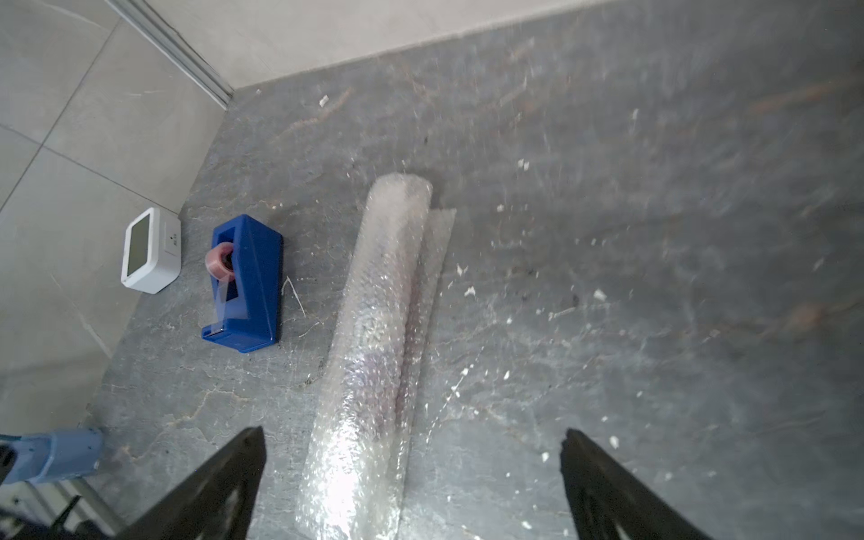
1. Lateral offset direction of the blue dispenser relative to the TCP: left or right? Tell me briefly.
In this image, the blue dispenser sits on the gripper's left.
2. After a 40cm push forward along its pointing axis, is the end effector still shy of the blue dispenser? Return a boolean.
false
